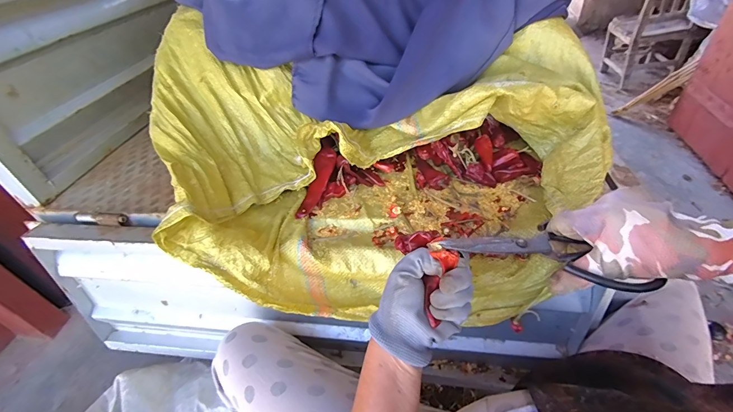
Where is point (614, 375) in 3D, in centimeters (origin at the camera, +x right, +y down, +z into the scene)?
(30.4, 20.8, 42.3)

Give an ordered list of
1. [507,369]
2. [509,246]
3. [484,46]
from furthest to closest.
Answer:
[507,369] → [484,46] → [509,246]

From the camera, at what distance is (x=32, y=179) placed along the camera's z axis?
0.586 meters

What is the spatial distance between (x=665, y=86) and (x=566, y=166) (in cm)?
199.4

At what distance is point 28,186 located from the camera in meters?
0.587

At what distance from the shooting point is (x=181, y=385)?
0.725 meters

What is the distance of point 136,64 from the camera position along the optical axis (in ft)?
2.649

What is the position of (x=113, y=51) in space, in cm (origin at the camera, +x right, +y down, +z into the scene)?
(-56.0, -34.3, 76.4)

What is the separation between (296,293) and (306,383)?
120 millimetres

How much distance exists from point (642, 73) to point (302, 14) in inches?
94.92

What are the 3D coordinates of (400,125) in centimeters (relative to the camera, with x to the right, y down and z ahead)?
(5.3, -12.5, 53.5)

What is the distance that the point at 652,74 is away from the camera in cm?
206.2

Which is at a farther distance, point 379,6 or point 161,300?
point 161,300

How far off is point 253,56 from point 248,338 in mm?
421

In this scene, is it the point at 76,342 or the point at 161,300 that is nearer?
the point at 161,300

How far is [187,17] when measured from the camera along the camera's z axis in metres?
0.576

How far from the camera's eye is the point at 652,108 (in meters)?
1.901

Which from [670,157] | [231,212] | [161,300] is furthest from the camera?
[670,157]

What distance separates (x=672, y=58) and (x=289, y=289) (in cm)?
253.3

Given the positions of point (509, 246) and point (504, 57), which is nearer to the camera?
point (509, 246)

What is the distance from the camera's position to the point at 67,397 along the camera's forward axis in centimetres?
114.7

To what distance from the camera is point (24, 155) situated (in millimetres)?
576

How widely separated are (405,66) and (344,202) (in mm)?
228
